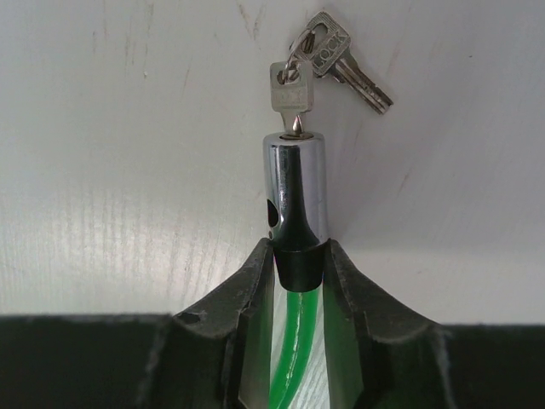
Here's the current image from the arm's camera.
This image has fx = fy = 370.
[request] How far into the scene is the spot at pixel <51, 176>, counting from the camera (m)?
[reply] 0.167
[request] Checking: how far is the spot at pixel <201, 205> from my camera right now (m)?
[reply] 0.159
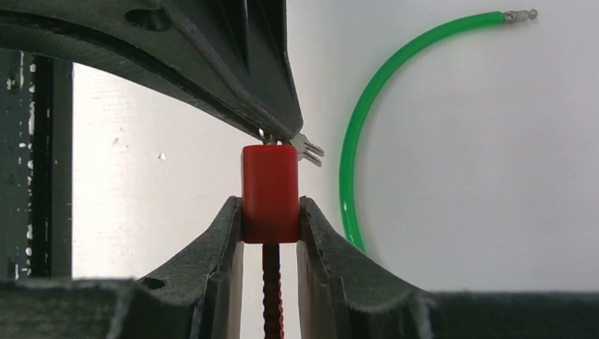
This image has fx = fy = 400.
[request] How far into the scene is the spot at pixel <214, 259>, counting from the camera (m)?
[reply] 0.087
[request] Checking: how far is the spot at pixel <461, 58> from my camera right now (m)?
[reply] 0.362
